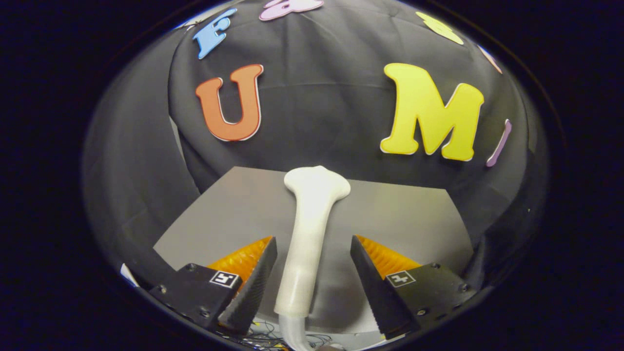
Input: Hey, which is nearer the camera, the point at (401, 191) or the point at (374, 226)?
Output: The point at (374, 226) is nearer the lens.
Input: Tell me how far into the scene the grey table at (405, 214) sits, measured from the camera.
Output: 0.189 m from the camera.
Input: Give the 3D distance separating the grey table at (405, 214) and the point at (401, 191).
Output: Just about 0.058 m.
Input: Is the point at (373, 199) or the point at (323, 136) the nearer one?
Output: Closer: the point at (373, 199)
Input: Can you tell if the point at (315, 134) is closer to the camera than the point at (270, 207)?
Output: no
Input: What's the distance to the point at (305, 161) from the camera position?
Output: Roughly 0.424 m from the viewpoint.
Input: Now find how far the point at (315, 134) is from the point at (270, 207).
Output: Around 0.248 m, point to point.
